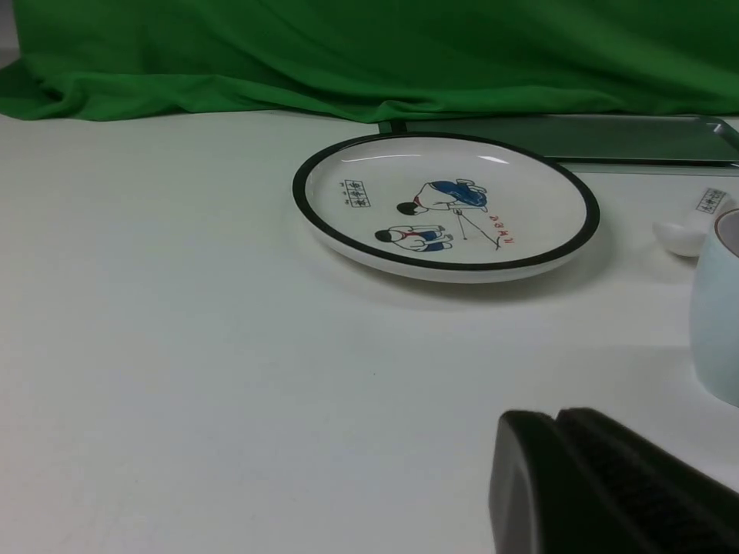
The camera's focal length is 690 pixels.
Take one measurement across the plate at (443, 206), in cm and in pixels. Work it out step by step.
Real size ≈ 18.3 cm
Edge pixels: (293, 190), (597, 225)
Apparent size = √((597 − 293)² + (225 − 190)²) = 306 px
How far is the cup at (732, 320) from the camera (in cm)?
31.7
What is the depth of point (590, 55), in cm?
59.5
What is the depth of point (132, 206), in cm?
47.4
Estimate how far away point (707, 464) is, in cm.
29.1
